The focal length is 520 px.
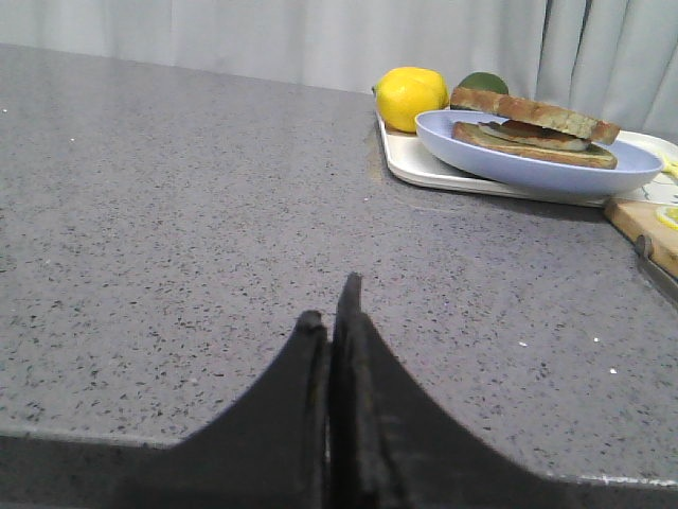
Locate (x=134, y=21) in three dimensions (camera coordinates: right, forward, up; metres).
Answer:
(-0.281, 0.714, 0.285)

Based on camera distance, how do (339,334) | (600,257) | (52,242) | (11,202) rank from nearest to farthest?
1. (339,334)
2. (52,242)
3. (11,202)
4. (600,257)

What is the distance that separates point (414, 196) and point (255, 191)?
13.1cm

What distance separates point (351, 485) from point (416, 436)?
0.041 ft

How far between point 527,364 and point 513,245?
0.434 ft

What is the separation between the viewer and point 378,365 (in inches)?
3.46

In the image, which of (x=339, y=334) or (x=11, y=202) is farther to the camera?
(x=11, y=202)

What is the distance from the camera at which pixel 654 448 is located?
0.709ft

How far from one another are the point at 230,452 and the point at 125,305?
214mm

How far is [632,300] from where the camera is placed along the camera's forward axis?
32.2cm

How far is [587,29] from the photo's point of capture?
2.411 ft

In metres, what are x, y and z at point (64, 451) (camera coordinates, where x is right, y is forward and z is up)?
(-0.097, 0.185, -0.078)

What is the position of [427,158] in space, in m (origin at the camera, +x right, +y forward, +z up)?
(0.088, 0.521, 0.073)

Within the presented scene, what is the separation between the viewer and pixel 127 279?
27.3cm

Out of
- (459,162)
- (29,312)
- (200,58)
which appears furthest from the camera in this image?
(200,58)

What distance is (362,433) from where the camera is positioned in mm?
71

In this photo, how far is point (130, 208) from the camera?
1.134 feet

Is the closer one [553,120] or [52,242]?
[52,242]

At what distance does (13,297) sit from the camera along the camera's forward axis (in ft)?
0.814

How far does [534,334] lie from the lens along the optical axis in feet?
0.909

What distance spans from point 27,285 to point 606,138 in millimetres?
466

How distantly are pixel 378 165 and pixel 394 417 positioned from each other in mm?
427
